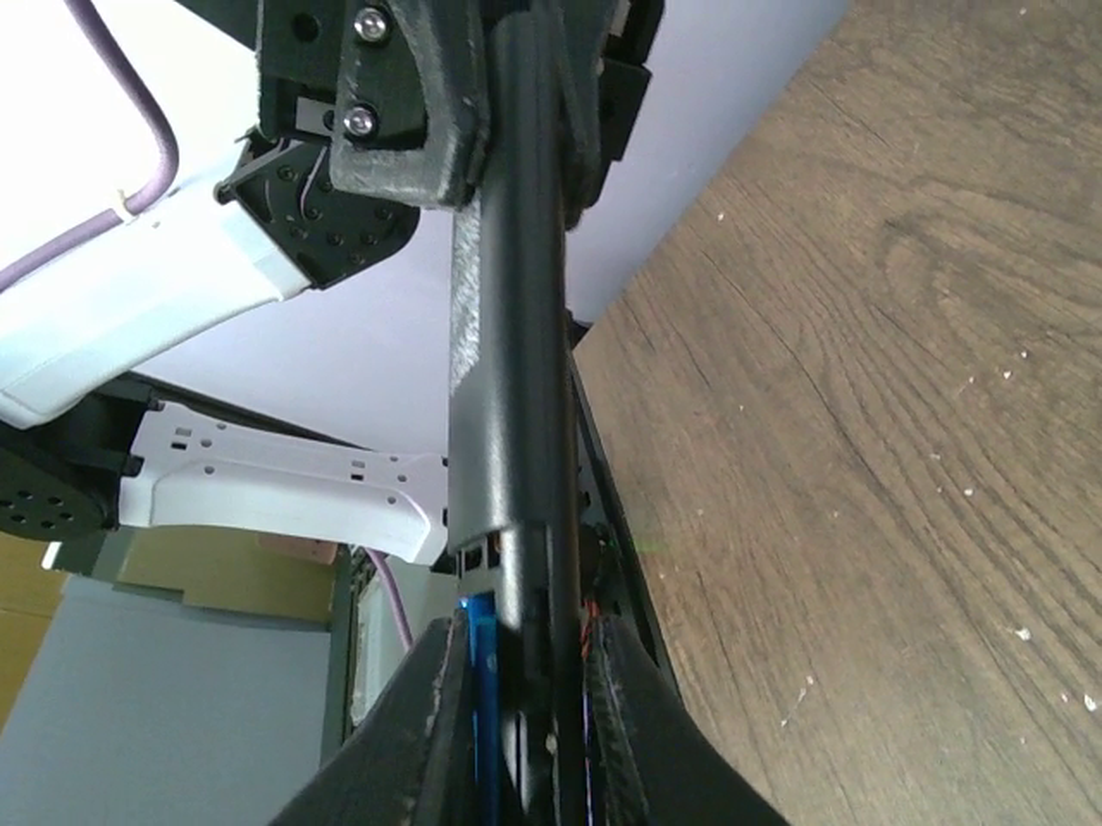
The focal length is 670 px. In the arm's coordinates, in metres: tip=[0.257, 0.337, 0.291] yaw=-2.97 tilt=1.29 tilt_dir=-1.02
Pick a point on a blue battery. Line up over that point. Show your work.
Blue battery: pixel (479, 606)
Where the gripper would land: (558, 655)
Offset right in the image: about -0.001 m
Offset up in the image: about 0.004 m
Image right, in the arm's axes = (cos(yaw), sin(yaw)) = (cos(-2.97), sin(-2.97)) = (-0.985, -0.171)
Image up, in the arm's axes = (-sin(yaw), cos(yaw)) = (0.171, -0.985)
Move = offset right * image right + offset up * image up = -0.001 * (-0.985, -0.171) + 0.004 * (0.171, -0.985) = (0.002, -0.004) m
Goal = tip + move = (0.257, 0.337) + (0.002, -0.004) = (0.259, 0.333) m
Distance to move = sqrt(0.002^2 + (-0.004)^2) = 0.004 m
Lined up before the move (within 0.02 m)? 0.004 < 0.02, so yes
